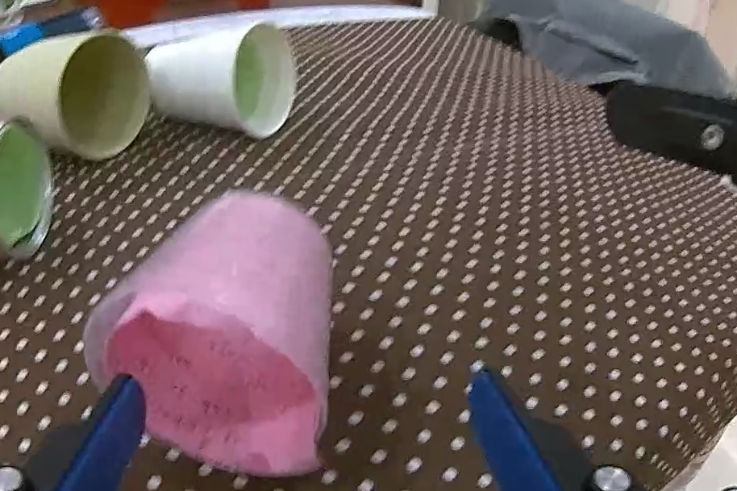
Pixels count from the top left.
Q1. If a tape measure were stretched from the beige cup seen at [71, 95] to the white cup seen at [224, 80], which way would it unroll in the image, right or left?
A1. right

Q2. If an object sitting exactly at the photo's centre swapped places with the white cup seen at [224, 80], which way would the white cup seen at [224, 80] move, right or left?
A2. right

Q3. Does a leftward nudge carry the beige cup seen at [71, 95] away from the centre or toward the centre of the image?
A3. away from the centre

